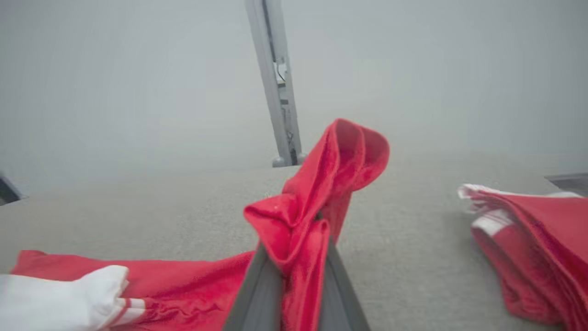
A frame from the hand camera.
the spot at (323, 298) to the grey upright post at (275, 92) dist (cm)	61.1
depth offset the grey upright post at (275, 92) relative to the spot at (323, 298) (cm)	54.5
measured depth of the spot at (486, 42) (cm)	51.0
sensor-to-spot at (162, 65) distance (cm)	57.2
